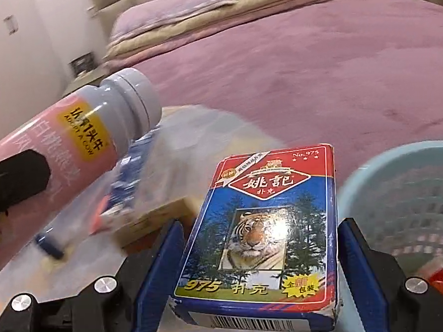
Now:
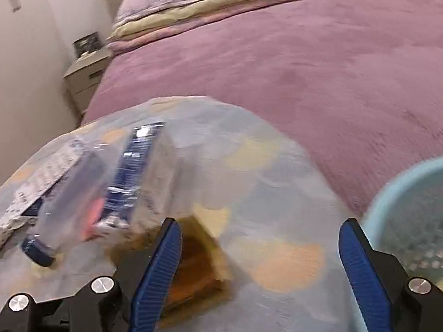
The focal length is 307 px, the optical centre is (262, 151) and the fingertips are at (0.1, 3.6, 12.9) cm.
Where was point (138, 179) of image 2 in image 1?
[138, 174]
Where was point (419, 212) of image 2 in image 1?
[394, 196]
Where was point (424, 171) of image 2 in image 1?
[395, 156]
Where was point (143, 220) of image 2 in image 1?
[144, 208]
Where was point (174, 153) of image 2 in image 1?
[170, 154]
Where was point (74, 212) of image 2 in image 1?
[82, 211]
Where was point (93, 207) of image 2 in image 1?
[99, 204]
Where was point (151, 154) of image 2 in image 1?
[149, 155]
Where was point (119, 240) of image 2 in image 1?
[123, 224]
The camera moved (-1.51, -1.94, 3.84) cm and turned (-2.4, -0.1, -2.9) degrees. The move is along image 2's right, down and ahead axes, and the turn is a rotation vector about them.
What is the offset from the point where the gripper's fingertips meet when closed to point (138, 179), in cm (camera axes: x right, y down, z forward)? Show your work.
Match in image 1: (138, 174)
Lens distortion: small
Without the rotation = (138, 174) rotated by (2.4, 0.1, 2.9) degrees = (138, 155)
Disparity in y = 155 - 179 = -24 px
Pixels from centre = 155 - 151 = 4 px
Depth = (focal length * move down - pixels from centre * move ahead) / disparity = (307 * (-1.94) - 4 * 3.84) / (-24) = (-595.58 - 15.36) / (-24) = -610.94 / (-24) = 25.5 cm
Right of the camera ≈ -11.0 cm
Down from the camera ≈ 2.5 cm
Offset = (right, down, depth) - fingertips = (-11.0, 2.5, 25.5) - (0.1, 3.6, 12.9) = (-11.1, -1.1, 12.6) cm
If I closed now, would that point be between the fingertips? no
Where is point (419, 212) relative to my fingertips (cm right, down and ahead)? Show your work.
Match in image 1: (394, 196)
Lens distortion: too large to triangulate
Depth ≈ 28.1 cm
Right of the camera ≈ 16.1 cm
Down from the camera ≈ 6.3 cm
Offset = (right, down, depth) - fingertips = (16.1, 6.3, 28.1) - (0.1, 3.6, 12.9) = (16.0, 2.7, 15.2) cm
If I closed now, would that point be between the fingertips? no
